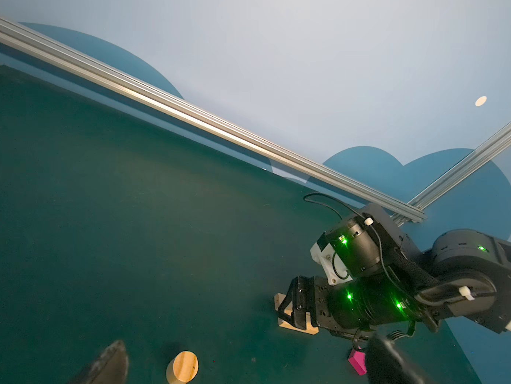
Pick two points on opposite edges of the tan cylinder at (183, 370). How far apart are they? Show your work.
True size ≈ 2.9 cm
Edges: (173, 359), (191, 378)
Size in pixels = sqrt((191 - 173)^2 + (378 - 359)^2) = 26 px
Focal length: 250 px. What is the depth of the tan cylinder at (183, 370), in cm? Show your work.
Depth = focal length * true size / size in pixels = 250 * 2.9 / 26 = 27.9 cm
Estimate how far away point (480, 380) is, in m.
0.601
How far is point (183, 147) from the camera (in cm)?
56.0
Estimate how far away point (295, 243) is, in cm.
55.3
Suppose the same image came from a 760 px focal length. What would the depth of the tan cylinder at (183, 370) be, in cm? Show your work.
Depth = focal length * true size / size in pixels = 760 * 2.9 / 26 = 84.8 cm
